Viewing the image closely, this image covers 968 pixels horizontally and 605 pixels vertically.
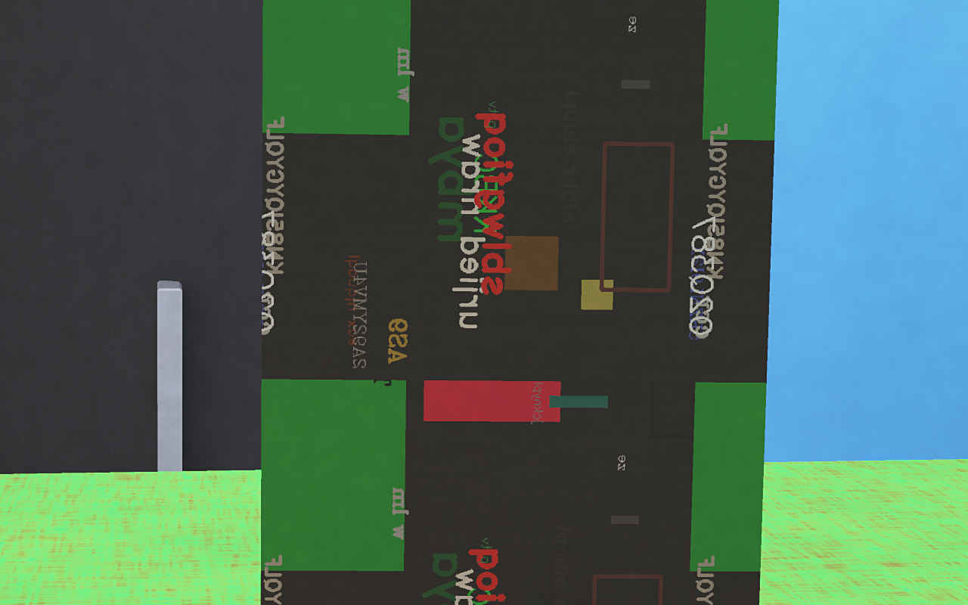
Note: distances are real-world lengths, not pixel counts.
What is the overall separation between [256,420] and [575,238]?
3229 millimetres

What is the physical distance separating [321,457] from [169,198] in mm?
3300

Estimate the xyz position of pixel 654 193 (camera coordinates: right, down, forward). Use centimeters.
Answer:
(3.1, -2.0, 35.9)

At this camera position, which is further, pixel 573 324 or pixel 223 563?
pixel 223 563

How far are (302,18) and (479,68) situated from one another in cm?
3.2

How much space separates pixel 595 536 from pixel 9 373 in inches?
141.96

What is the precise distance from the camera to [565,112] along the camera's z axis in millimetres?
356

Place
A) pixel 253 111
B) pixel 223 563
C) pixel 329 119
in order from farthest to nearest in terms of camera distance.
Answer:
1. pixel 253 111
2. pixel 223 563
3. pixel 329 119

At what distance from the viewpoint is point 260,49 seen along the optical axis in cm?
347.6

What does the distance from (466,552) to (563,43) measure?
3.70 inches

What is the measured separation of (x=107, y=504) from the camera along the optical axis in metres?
0.648

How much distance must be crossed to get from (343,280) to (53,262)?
3.497 metres

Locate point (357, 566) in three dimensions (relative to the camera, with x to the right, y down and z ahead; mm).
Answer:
(-23, 48, 364)

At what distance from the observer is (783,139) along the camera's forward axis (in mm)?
2352

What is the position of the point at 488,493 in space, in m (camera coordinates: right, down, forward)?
(0.001, 0.035, 0.363)

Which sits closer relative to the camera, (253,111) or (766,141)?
(766,141)

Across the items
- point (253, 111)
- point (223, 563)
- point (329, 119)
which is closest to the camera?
point (329, 119)

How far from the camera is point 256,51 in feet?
11.420

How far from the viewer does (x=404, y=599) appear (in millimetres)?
365

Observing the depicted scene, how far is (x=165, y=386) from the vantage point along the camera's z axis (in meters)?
3.514

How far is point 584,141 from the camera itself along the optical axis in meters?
0.357

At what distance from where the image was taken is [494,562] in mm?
365

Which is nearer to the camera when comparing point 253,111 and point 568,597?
point 568,597
